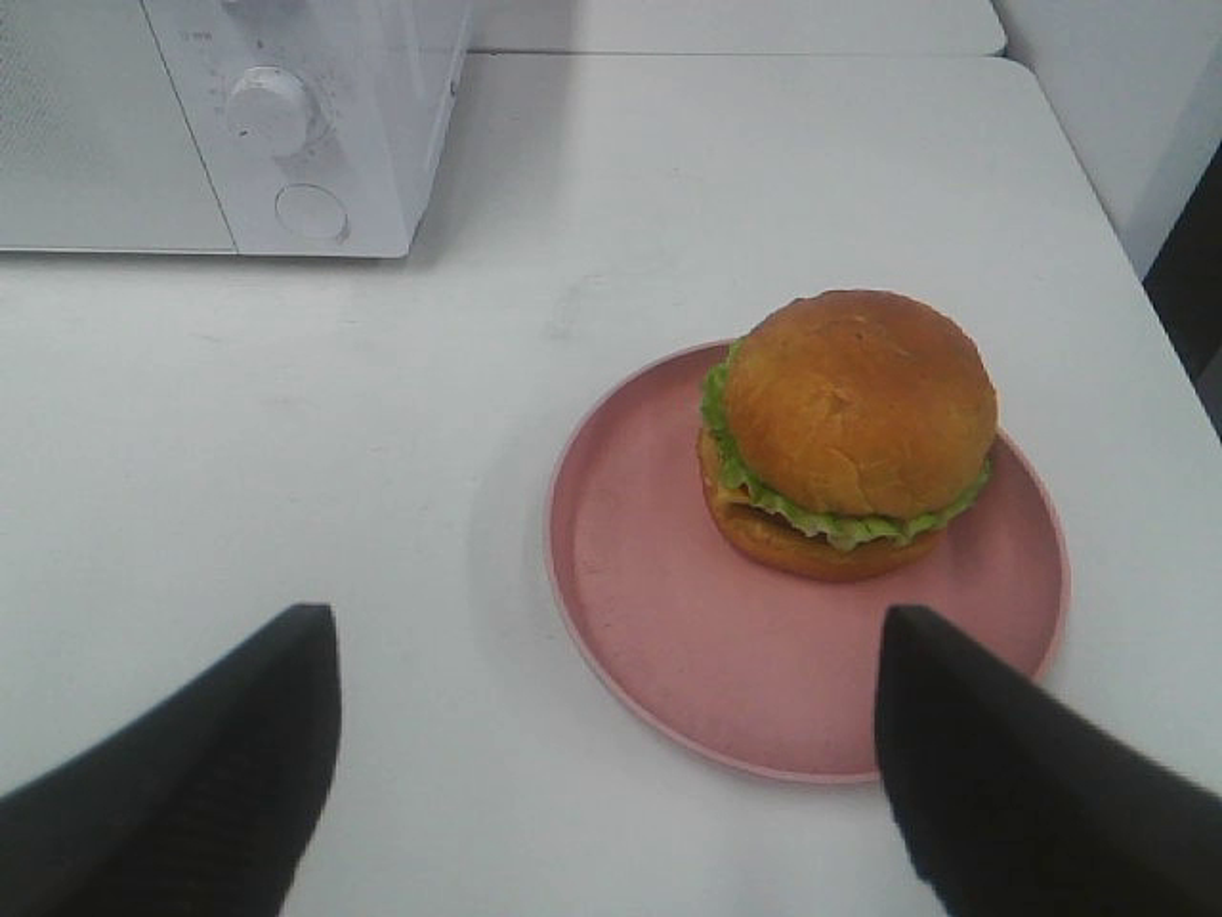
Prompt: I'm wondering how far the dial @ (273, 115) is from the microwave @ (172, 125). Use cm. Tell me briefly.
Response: ~6.3 cm

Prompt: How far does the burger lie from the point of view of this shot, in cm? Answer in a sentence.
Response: It's roughly 33.8 cm from the lens.

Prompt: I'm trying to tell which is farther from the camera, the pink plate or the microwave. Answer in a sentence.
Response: The microwave, it's more distant.

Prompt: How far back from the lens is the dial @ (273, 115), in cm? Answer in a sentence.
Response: The camera is 43.4 cm from the dial @ (273, 115).

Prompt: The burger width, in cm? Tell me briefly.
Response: Roughly 11.2 cm.

